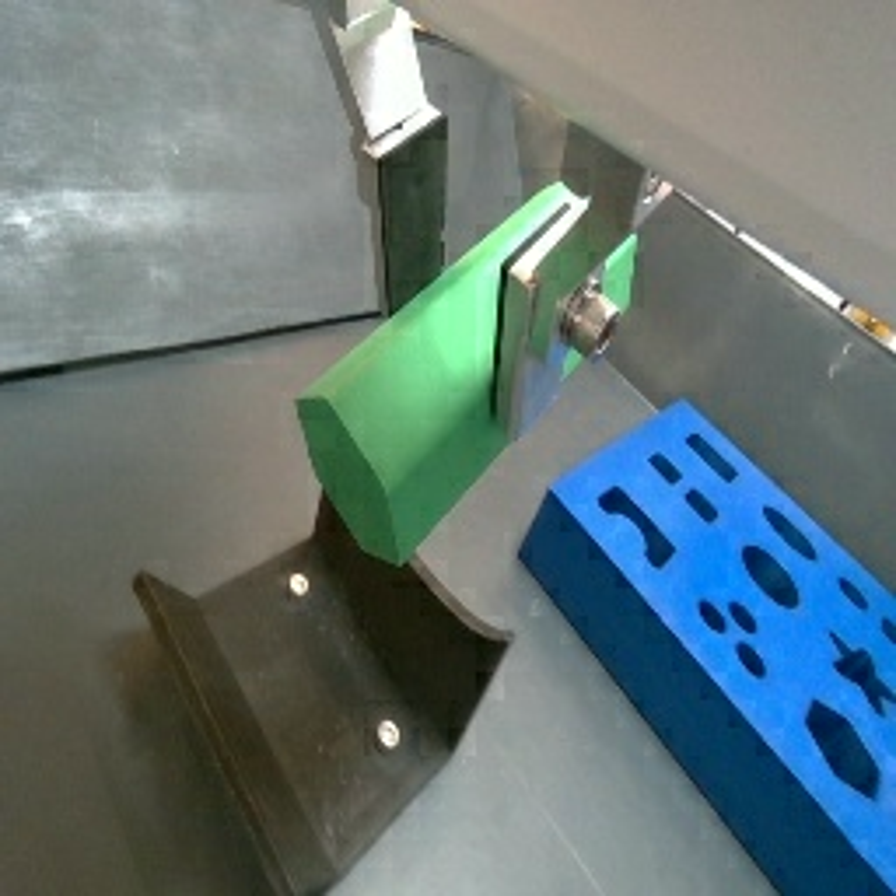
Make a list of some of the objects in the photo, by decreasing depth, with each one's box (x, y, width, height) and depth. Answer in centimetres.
blue shape sorting block: [522, 402, 374, 494]; 32.2 cm
black plastic holder: [136, 497, 375, 399]; 26.5 cm

